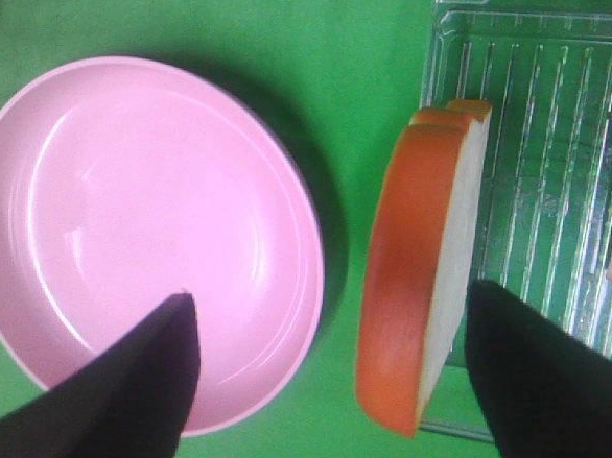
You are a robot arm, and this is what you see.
As viewed by the camera, the orange crust sits, relative to the gripper fingers, on the right.
Considering only the image's vertical axis, the way the tray at x=556, y=51 lies from the orange crust is up.
The sideways direction that takes the gripper away from the tray at x=556, y=51 is left.
toward the tray at x=556, y=51, the camera-relative depth direction for the orange crust: farther
